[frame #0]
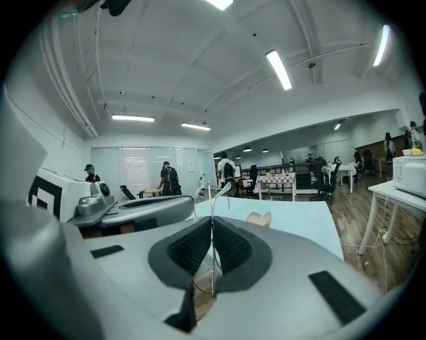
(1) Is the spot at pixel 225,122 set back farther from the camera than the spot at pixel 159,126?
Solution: Yes.
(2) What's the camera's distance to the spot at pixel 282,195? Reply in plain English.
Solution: Depth: 2.84 m.
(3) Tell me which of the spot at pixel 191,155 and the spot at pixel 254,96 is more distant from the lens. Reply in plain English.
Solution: It would be the spot at pixel 191,155.
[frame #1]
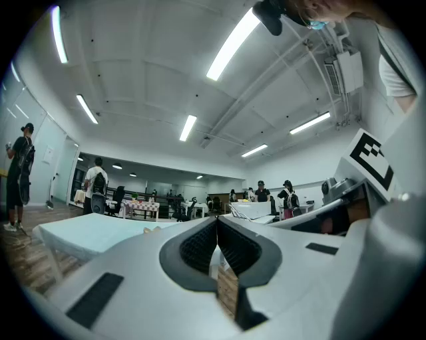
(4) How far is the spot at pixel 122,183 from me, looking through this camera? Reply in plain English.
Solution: Maybe 4.53 m.
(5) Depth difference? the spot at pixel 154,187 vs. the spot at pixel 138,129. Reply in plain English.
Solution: It's 1.71 m farther away.
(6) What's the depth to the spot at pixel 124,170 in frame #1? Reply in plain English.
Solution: Estimated at 4.67 m.
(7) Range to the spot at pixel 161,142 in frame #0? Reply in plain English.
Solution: Around 3.74 m.
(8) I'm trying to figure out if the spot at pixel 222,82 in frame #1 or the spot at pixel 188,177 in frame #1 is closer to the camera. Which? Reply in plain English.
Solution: The nearer one is the spot at pixel 222,82 in frame #1.
